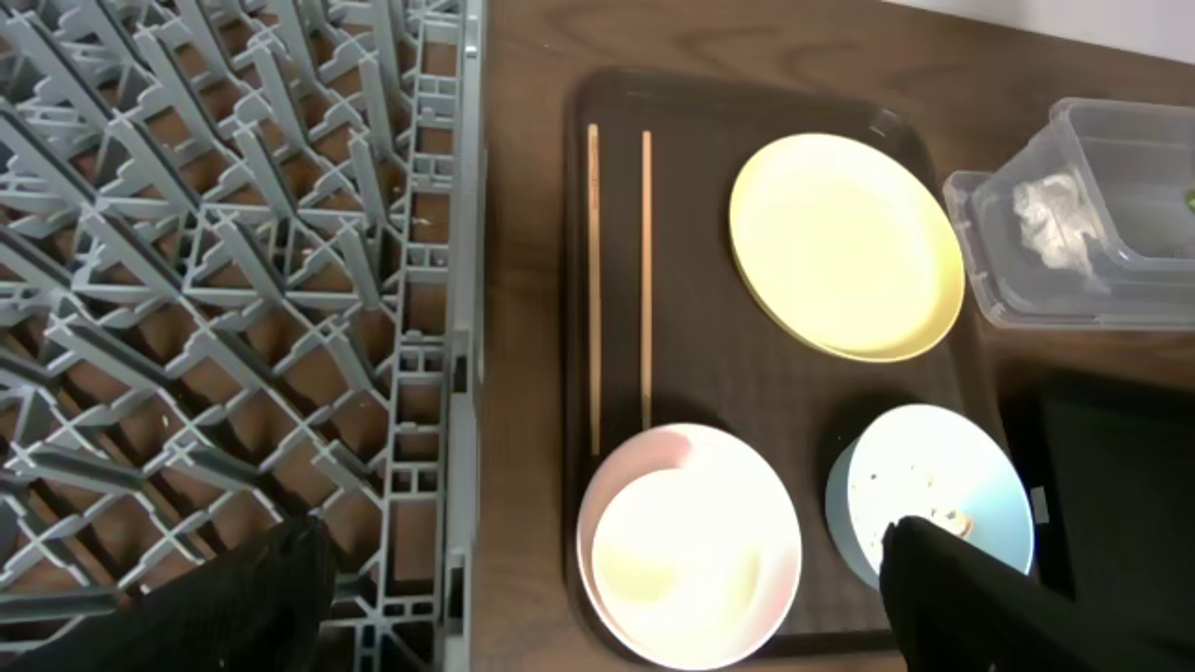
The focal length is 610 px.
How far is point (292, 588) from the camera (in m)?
0.08
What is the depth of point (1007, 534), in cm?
35.7
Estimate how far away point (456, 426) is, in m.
0.25
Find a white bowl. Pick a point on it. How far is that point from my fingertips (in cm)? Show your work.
Where the fingertips would meet: at (596, 552), depth ≈ 9.5 cm
White bowl: at (923, 463), depth ≈ 39.8 cm
Ahead = object depth - fingertip depth = 39.8 - 9.5 = 30.3 cm
Right of the fingertips ≈ 21.3 cm
Down from the fingertips ≈ 4.9 cm
Straight-line distance = √(ahead² + right² + down²) = √(30.3² + 21.3² + 4.9²) = 37.4 cm
